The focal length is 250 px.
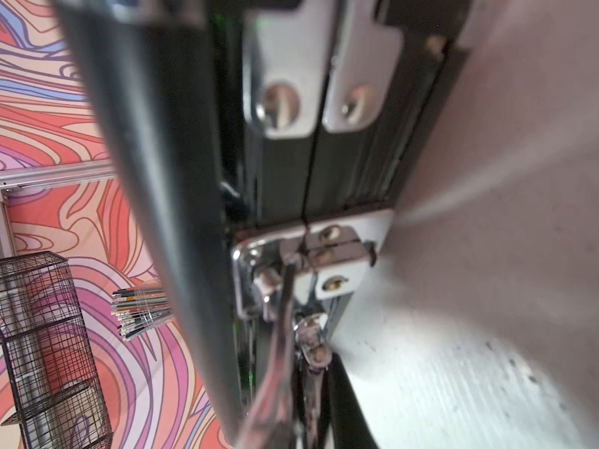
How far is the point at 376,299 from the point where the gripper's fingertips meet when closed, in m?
0.042

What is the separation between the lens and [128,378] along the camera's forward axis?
58.5 cm

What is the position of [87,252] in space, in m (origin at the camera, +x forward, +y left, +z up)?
(0.617, 0.500, -0.062)

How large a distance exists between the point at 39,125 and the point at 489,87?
709mm

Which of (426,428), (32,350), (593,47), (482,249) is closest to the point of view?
(593,47)

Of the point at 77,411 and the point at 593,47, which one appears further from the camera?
the point at 77,411

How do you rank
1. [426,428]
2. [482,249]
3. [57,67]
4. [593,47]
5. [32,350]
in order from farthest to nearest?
[32,350], [57,67], [426,428], [482,249], [593,47]

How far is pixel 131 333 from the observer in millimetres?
457

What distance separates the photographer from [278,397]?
0.066m

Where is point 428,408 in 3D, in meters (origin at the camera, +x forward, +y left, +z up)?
(0.103, -0.055, -0.072)

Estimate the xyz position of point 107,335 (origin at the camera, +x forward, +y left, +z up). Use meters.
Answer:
(0.590, 0.434, -0.234)

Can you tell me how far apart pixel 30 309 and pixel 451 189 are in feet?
2.511

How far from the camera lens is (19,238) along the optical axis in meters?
0.575

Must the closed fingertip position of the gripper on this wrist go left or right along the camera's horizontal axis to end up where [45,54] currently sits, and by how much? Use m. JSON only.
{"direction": "left", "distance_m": 0.378}

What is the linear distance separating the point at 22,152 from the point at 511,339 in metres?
0.813

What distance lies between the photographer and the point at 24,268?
0.541m

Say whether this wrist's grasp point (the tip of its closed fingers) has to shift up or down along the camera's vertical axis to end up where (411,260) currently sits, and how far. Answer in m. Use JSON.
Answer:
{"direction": "up", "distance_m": 0.038}

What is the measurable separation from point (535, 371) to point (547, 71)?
0.231ft

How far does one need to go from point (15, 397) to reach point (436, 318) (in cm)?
75.2

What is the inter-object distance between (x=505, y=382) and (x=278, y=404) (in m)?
0.068

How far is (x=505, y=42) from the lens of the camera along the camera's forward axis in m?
0.055

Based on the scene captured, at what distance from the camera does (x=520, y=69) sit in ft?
0.176

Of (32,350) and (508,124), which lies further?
(32,350)

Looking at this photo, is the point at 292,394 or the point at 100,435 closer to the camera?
the point at 292,394

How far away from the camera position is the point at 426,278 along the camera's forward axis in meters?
0.090

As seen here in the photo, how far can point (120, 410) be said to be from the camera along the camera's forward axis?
56.6 centimetres

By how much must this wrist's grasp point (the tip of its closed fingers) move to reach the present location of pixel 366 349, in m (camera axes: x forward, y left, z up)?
(0.038, -0.031, -0.012)
